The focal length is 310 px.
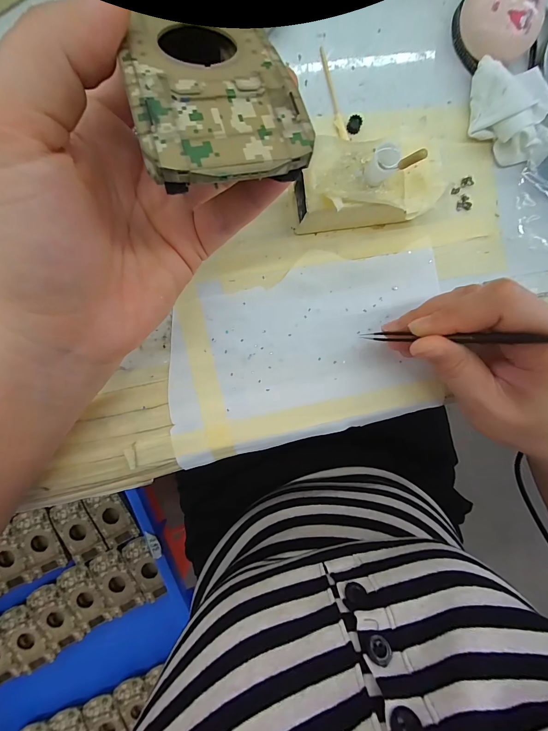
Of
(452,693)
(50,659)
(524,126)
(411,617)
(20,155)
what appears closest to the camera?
(20,155)

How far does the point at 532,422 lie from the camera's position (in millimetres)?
157

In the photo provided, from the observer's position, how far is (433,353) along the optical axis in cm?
15.1

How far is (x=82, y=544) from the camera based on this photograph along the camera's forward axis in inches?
18.12

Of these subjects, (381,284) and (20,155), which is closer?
(20,155)

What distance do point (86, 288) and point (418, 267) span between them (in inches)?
7.62

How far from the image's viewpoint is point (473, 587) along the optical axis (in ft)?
0.555

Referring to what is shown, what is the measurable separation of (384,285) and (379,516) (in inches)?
7.99

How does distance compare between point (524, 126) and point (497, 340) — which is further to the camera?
point (524, 126)

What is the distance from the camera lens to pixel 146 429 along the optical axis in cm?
18.7

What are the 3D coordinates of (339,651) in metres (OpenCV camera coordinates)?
(0.033, 0.144, 0.154)

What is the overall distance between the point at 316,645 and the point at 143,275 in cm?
19.9

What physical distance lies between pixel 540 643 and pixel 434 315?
169mm

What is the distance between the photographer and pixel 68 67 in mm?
85

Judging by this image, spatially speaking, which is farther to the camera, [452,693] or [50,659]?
[50,659]

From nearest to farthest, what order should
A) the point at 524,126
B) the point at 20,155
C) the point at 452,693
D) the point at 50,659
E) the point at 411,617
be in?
1. the point at 20,155
2. the point at 452,693
3. the point at 411,617
4. the point at 524,126
5. the point at 50,659

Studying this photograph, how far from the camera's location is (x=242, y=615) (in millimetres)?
172

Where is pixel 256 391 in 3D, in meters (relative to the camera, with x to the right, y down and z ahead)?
(-0.011, 0.017, 0.198)

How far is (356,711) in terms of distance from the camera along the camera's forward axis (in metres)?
0.136

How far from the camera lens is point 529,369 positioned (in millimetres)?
148

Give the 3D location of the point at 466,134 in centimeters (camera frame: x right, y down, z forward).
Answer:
(12.7, -15.2, 20.2)

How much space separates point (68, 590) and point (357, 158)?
64.5 cm

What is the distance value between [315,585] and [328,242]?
0.699 ft
